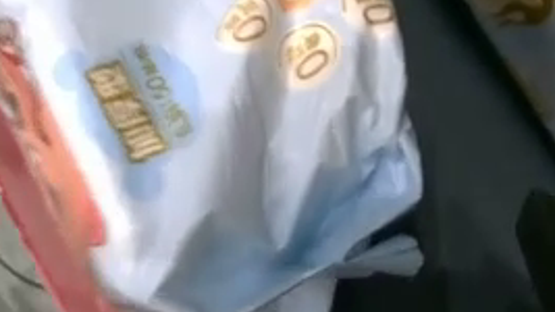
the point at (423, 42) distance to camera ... 9.4 inches.
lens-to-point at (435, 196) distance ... 8.6 inches.
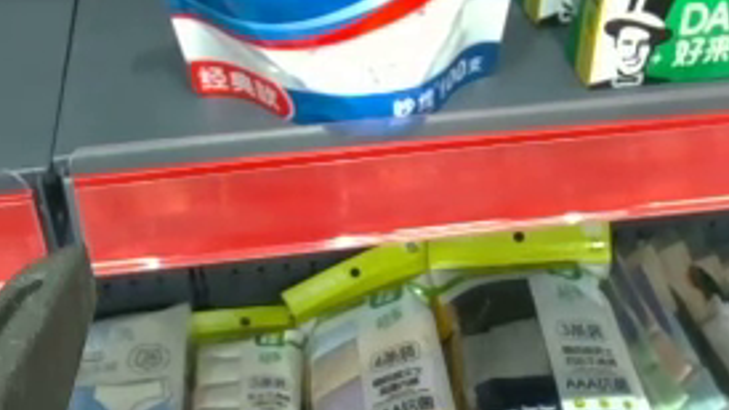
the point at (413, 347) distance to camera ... 27.4 inches.
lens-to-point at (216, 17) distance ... 12.5 inches.
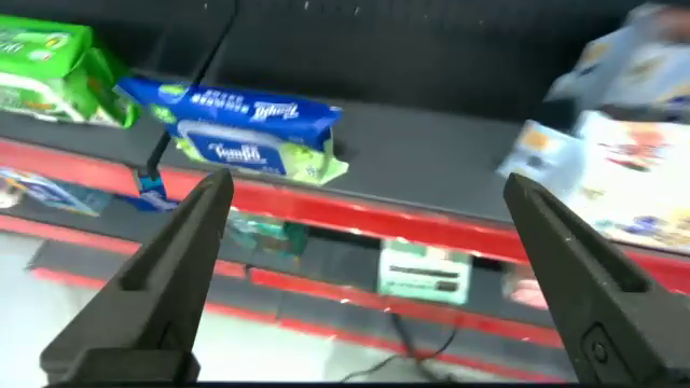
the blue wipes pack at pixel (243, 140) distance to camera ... 12.9 inches.
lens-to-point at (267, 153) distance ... 13.4 inches.
